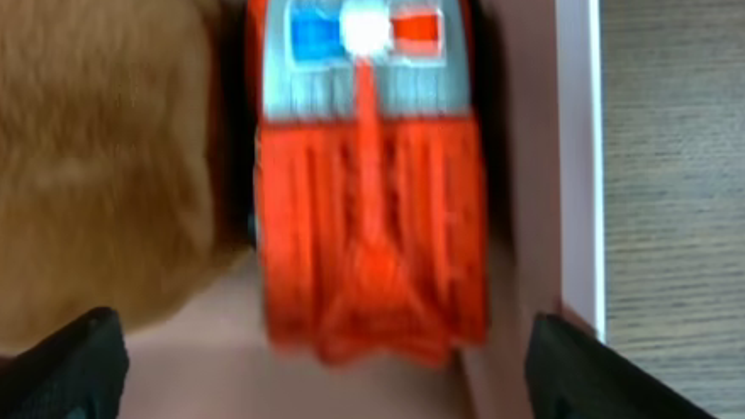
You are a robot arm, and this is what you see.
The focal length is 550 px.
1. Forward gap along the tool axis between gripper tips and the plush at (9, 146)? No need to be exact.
0.02 m
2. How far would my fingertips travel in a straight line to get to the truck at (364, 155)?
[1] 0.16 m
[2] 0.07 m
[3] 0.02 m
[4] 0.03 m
[4]
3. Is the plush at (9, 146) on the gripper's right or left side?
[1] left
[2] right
[1]
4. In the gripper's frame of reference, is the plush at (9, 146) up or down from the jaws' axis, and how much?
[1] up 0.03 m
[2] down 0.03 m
[1]
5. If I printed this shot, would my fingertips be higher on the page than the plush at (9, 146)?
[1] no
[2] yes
[1]
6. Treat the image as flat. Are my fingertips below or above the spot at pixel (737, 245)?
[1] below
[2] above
[1]
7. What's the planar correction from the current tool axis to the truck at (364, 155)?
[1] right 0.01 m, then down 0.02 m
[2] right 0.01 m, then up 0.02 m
[2]
